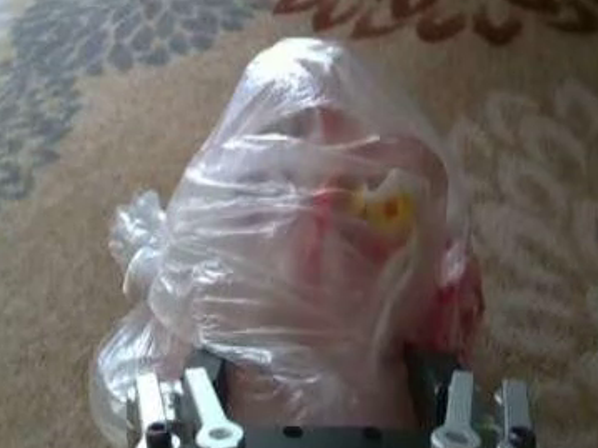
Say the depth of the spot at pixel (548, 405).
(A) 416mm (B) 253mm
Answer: B
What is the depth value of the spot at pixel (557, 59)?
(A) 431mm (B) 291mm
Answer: A
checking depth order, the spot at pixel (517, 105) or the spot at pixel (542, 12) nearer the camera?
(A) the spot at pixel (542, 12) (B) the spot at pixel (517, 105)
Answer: B
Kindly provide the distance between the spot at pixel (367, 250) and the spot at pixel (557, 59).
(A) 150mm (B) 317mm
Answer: B
